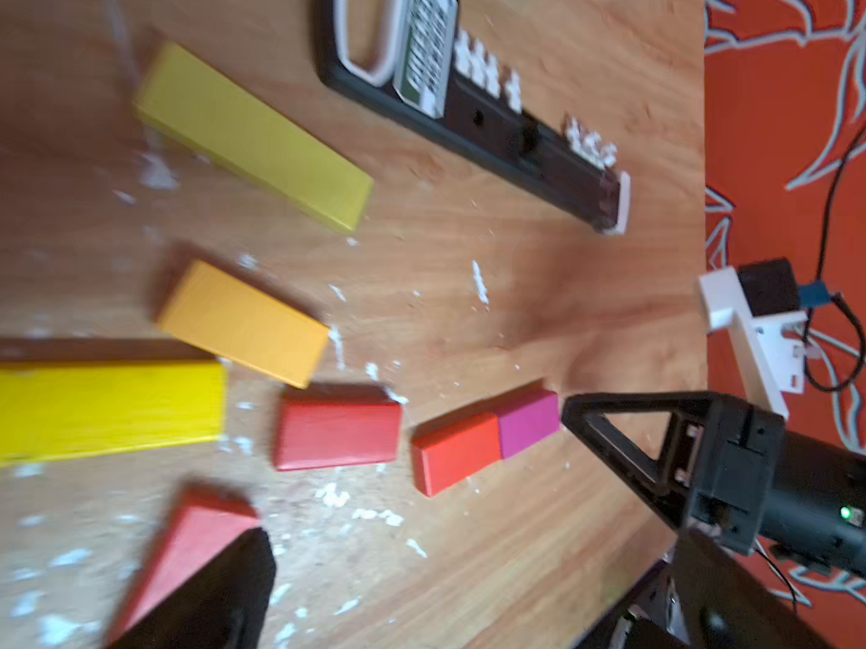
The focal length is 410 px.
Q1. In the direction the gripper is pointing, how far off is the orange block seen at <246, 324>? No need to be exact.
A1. 0.09 metres

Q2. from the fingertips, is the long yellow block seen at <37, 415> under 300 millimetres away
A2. Yes

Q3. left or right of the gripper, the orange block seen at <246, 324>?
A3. Left

